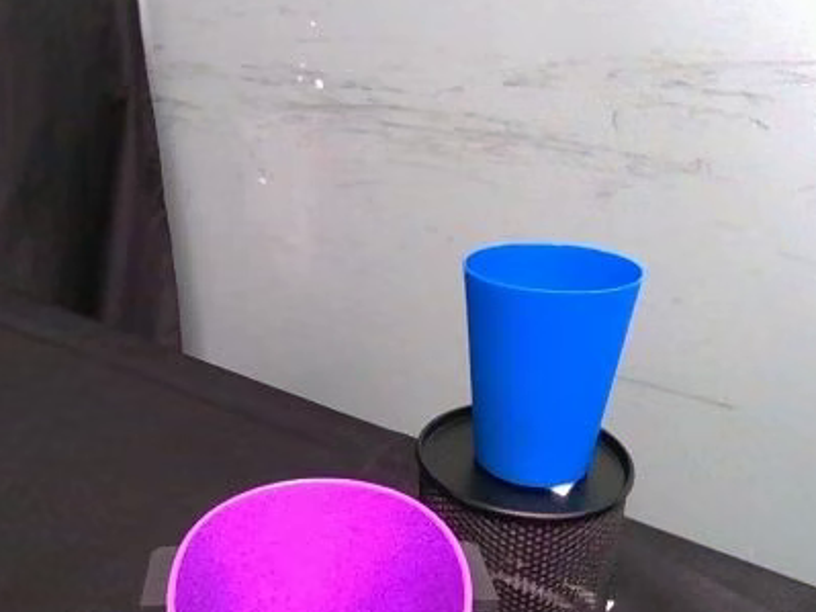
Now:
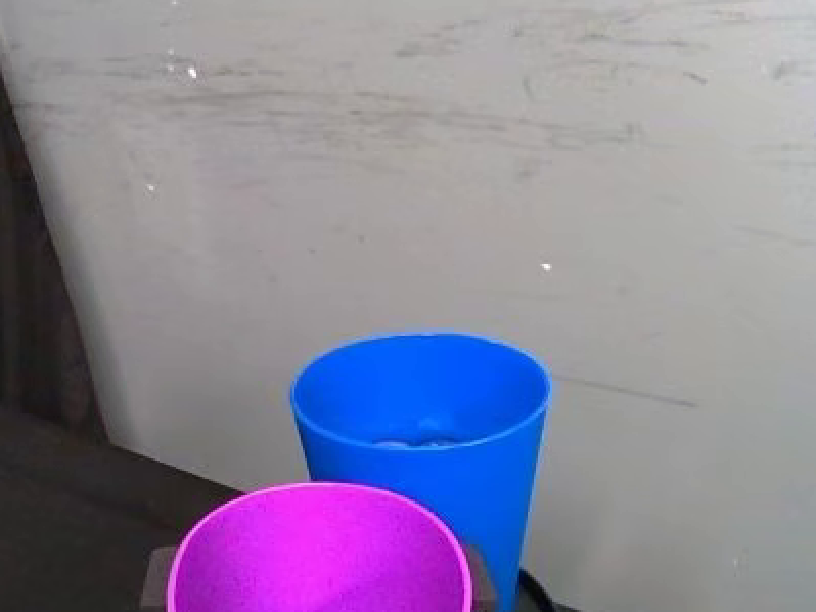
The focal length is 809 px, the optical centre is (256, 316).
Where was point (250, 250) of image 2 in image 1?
[347, 244]
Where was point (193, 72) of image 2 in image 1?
[319, 83]
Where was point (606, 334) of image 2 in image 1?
[659, 339]
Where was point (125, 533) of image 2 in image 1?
[252, 431]
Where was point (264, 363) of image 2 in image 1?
[344, 347]
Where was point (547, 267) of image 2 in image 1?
hidden
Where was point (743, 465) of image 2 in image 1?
[768, 464]
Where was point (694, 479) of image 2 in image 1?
[723, 475]
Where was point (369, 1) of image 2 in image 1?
[487, 37]
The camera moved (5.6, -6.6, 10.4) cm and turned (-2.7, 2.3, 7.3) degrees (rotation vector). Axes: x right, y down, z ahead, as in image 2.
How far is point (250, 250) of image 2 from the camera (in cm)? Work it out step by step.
In image 1: (347, 244)
Lens distortion: small
With the camera's turn undone = (347, 244) rotated by (2.7, -2.3, -7.3) degrees = (302, 197)
Shift in y = 197 - 250 = -53 px
Pixels from centre = 197 - 316 = -119 px
Depth = (focal length * move down - pixels from centre * move ahead) / shift = (809 * (-6.6) - (-119) * 10.4) / (-53) = (-5339.4 - (-1237.6)) / (-53) = -4101.8 / (-53) = 77.4 cm
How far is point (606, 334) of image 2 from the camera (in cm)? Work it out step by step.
In image 1: (659, 339)
Lens distortion: small
With the camera's turn undone = (659, 339) rotated by (2.7, -2.3, -7.3) degrees = (617, 252)
Shift in y = 252 - 334 = -82 px
Pixels from centre = 252 - 316 = -64 px
Depth = (focal length * move down - pixels from centre * move ahead) / shift = (809 * (-6.6) - (-64) * 10.4) / (-82) = (-5339.4 - (-665.6)) / (-82) = -4673.8 / (-82) = 57.0 cm
